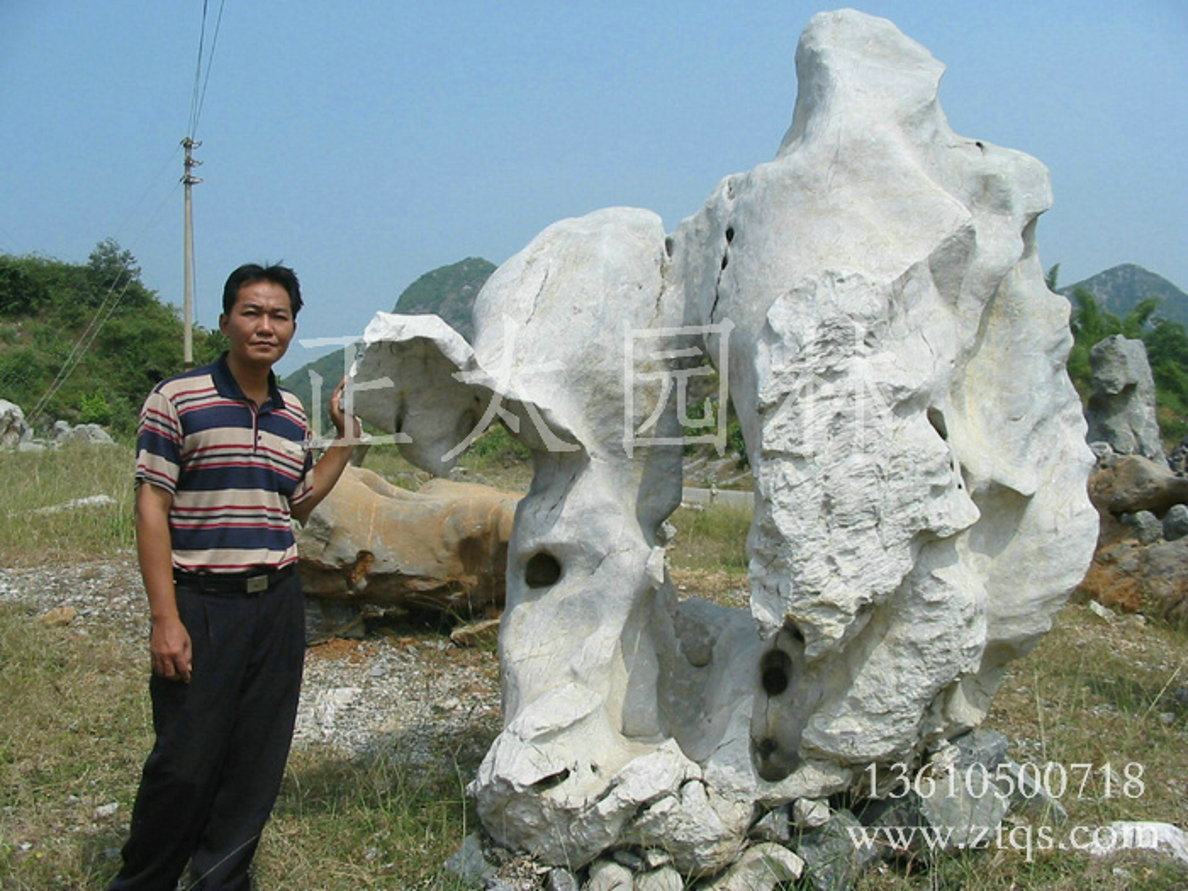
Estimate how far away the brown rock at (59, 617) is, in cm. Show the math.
Edge pixels: (41, 618), (77, 615)
Physical span ~ 19.4 cm
Span in pixels = sqrt((77 - 41)**2 + (618 - 615)**2) = 36 px
Focal length ~ 1030 px
Distance from the camera = focal length * physical span / span in pixels = 1030 * 19.4 / 36 = 555.1 cm
